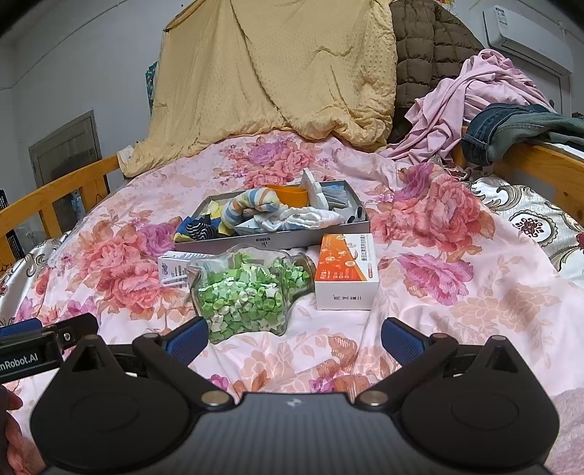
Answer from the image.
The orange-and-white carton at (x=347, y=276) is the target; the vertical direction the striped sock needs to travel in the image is down.
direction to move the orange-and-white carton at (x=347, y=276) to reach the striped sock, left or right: left
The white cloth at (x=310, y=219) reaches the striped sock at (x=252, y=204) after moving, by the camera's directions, 94 millimetres left, 30 millimetres up and 39 millimetres forward.
